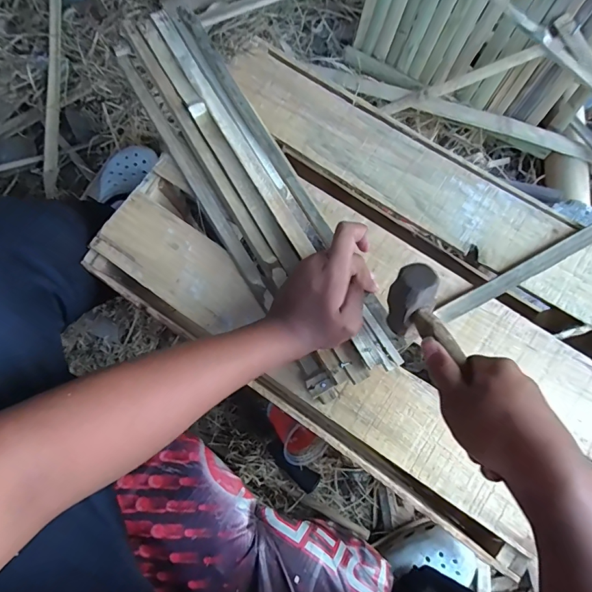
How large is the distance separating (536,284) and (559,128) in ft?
1.778

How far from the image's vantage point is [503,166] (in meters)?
0.893

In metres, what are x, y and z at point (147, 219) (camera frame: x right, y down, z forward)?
(-0.179, -0.092, 0.491)

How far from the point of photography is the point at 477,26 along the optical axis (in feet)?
2.606

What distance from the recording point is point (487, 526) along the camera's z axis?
413 millimetres

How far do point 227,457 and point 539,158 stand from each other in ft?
2.786

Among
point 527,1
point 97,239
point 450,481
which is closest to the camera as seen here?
point 450,481

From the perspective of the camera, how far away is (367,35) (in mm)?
893

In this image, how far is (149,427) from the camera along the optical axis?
1.019 feet

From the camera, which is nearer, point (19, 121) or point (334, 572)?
point (334, 572)

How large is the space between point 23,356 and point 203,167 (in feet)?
0.932

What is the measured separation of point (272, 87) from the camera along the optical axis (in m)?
0.521

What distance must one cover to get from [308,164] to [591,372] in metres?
0.538

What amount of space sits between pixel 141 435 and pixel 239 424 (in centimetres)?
46.3

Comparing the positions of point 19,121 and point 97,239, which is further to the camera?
point 19,121

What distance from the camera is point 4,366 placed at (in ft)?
1.261

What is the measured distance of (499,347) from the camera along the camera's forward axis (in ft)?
1.476

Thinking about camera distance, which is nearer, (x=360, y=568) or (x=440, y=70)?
(x=360, y=568)

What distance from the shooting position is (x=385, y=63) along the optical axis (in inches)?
35.59

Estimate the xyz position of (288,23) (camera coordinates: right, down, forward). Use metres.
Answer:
(-0.017, -0.624, 0.946)

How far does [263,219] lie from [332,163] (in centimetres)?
11.4

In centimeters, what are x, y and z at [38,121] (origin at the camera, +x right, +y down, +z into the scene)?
(-56.8, -38.4, 89.7)

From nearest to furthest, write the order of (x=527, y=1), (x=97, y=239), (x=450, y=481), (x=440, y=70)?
(x=450, y=481) < (x=97, y=239) < (x=527, y=1) < (x=440, y=70)
